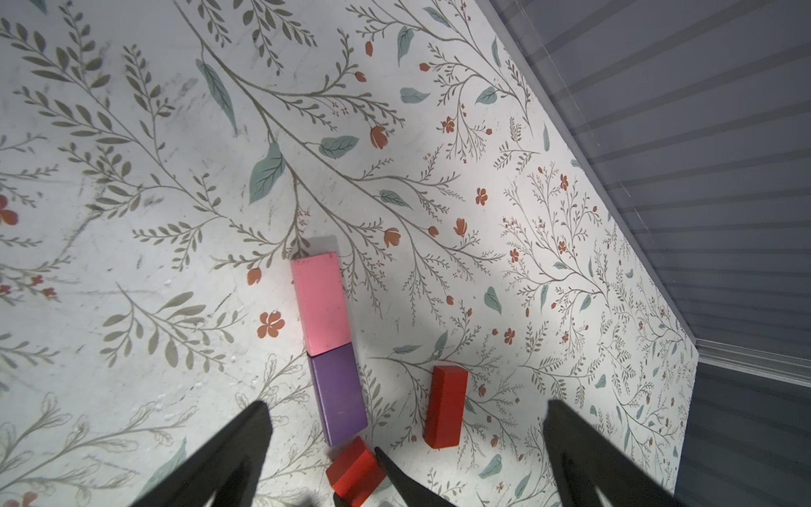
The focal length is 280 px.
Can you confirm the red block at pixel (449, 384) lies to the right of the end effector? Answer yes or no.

yes

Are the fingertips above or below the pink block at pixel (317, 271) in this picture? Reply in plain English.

In the picture, the fingertips are below the pink block at pixel (317, 271).

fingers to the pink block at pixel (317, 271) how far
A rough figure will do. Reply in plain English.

Roughly 11 cm.

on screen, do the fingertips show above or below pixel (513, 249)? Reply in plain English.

The fingertips appear below pixel (513, 249) in the image.

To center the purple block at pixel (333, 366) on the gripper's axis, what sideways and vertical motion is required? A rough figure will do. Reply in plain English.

Go 5 cm to the left and 6 cm down.

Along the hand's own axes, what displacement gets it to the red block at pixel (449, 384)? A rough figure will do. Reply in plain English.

In the gripper's frame, the offset from the fingertips to the red block at pixel (449, 384) is 4 cm to the right, 11 cm down and 11 cm forward.

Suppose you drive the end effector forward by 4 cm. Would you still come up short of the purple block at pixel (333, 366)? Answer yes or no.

yes

